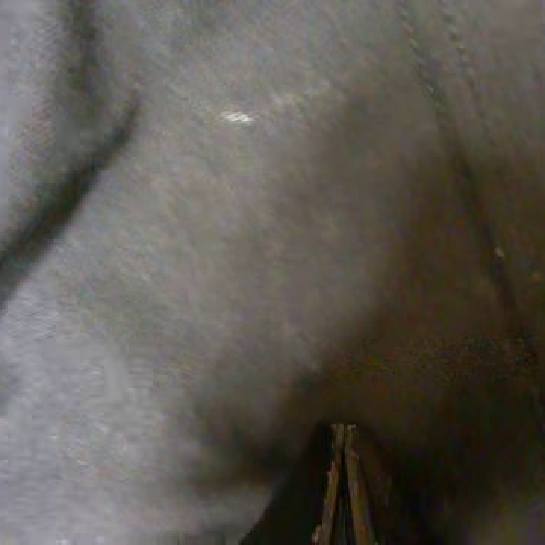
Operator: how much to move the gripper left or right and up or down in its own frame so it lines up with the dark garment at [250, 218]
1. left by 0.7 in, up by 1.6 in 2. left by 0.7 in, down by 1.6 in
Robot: 1. left by 0.7 in, up by 1.6 in
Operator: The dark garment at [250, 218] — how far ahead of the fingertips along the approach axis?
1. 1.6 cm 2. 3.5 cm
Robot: 1. 1.6 cm
